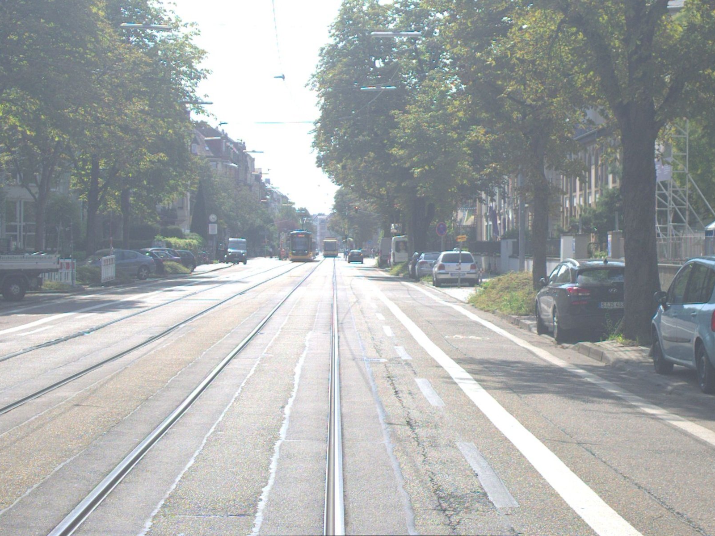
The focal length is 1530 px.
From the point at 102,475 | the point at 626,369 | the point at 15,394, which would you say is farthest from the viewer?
the point at 626,369

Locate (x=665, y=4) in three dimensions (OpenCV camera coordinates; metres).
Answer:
(4.48, -3.82, 22.25)

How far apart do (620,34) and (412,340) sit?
6.12 m

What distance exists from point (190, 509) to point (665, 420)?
22.9ft

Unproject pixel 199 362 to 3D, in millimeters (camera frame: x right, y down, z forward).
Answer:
(-2056, 1223, 19927)

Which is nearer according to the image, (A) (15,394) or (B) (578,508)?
(B) (578,508)

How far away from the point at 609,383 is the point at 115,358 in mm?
6695

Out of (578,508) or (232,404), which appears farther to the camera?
(232,404)

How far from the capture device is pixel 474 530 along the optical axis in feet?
27.5

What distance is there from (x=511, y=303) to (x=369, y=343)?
537 inches

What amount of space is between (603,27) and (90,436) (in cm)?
1358

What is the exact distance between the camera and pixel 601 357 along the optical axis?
23.8 meters

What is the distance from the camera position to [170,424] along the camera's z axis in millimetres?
13256

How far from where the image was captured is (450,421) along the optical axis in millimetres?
13793

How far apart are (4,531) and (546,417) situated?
7309mm

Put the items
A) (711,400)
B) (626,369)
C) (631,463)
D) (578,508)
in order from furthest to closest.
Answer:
1. (626,369)
2. (711,400)
3. (631,463)
4. (578,508)

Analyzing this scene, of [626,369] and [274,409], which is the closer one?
[274,409]

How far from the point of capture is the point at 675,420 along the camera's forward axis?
48.8 feet

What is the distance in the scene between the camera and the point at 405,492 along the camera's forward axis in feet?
31.8

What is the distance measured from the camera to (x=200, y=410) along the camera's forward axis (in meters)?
14.9

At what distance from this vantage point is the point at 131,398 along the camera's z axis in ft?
50.5

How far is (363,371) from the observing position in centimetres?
1894

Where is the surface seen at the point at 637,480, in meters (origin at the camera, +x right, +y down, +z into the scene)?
(1.95, 1.47, 10.61)
